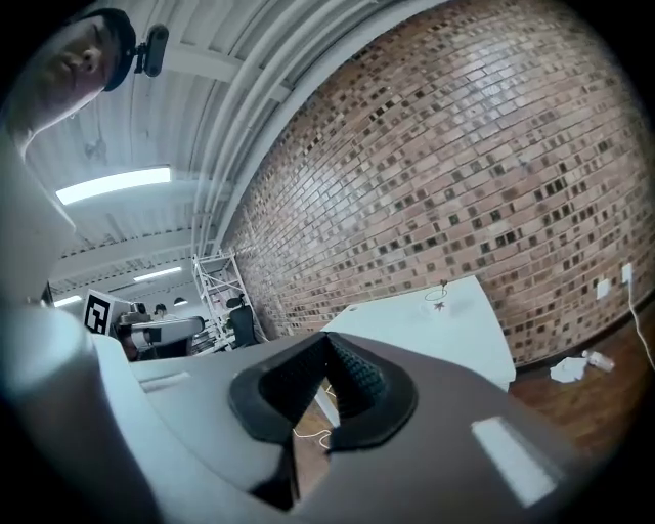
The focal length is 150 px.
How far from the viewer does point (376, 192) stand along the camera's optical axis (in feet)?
2.672

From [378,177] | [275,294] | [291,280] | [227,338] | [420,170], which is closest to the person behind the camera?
[420,170]

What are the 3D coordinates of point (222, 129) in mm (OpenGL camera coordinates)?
(-1134, 1382, -1176)

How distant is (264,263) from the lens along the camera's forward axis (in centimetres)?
174.4

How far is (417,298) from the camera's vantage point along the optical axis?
710mm

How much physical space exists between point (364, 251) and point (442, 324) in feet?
1.970

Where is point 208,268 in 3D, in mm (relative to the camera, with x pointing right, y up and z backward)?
(-2054, -189, -2260)

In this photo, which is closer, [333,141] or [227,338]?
[333,141]

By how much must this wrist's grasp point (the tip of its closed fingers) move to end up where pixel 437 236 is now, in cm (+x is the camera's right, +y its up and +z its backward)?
(55.0, 15.6, -56.3)

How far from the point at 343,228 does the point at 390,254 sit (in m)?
0.345

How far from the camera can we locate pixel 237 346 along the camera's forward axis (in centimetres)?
170.8

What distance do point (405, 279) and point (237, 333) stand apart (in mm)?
2063

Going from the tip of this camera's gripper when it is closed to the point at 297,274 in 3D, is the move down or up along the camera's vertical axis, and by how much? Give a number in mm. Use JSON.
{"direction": "down", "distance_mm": 105}

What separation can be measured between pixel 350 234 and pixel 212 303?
92.49 inches

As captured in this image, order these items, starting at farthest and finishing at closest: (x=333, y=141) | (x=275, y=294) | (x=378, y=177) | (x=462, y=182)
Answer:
(x=275, y=294) > (x=333, y=141) > (x=378, y=177) > (x=462, y=182)

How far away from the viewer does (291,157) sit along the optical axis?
3.769 ft

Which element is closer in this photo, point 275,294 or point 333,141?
point 333,141

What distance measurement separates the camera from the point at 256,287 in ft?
6.726

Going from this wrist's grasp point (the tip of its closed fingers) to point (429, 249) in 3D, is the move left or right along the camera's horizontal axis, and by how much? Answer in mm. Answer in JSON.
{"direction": "right", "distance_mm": 524}

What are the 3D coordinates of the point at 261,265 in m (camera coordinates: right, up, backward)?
(-0.817, -0.098, -1.809)

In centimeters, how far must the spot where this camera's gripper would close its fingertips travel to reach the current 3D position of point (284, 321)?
189.8

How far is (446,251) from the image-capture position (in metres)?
0.653

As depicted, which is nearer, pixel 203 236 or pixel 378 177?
pixel 378 177

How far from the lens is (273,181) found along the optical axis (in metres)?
1.346

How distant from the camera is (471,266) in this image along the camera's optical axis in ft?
1.927

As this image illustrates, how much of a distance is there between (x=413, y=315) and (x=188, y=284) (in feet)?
15.882

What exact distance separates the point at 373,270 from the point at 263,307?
176.2cm
